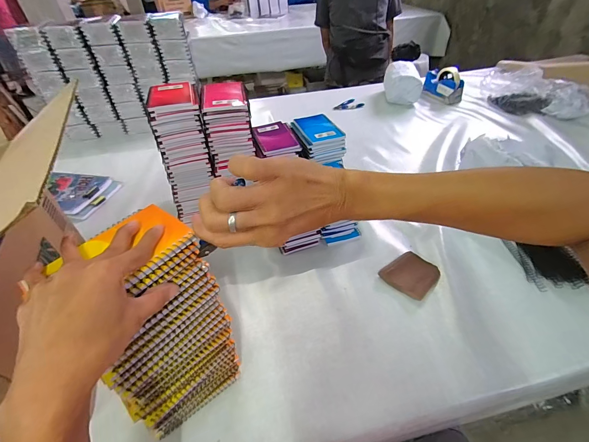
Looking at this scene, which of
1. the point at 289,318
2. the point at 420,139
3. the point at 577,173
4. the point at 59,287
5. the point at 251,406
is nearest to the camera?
the point at 59,287

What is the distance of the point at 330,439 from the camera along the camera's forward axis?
417 mm

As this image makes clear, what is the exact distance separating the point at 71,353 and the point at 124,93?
1126mm

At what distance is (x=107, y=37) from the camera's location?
959 millimetres

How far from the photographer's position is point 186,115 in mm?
599

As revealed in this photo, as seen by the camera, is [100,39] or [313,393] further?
[100,39]

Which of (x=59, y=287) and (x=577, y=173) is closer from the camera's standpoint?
(x=59, y=287)

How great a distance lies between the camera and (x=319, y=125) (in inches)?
29.39

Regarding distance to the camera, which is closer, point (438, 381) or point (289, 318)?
point (438, 381)

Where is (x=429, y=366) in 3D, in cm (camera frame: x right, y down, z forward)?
(21.5, 23.1, 47.9)

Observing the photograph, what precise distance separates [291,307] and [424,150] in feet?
2.27

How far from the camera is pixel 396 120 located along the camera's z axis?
46.53 inches

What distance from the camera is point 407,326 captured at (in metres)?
0.53

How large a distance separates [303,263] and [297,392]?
252 mm

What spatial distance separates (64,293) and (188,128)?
0.47 meters

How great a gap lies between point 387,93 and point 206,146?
94.3 cm

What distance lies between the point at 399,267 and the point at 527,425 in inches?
42.88

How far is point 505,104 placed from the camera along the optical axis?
1.15 m

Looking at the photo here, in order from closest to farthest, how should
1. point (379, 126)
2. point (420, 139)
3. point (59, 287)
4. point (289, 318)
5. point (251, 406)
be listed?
point (59, 287)
point (251, 406)
point (289, 318)
point (420, 139)
point (379, 126)

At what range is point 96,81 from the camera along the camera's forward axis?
102.1 centimetres

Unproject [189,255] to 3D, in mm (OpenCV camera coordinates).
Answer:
(-108, 35, 308)

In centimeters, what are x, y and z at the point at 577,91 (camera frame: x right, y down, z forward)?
(98.0, -44.8, 104.0)

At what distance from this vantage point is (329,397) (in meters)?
0.46
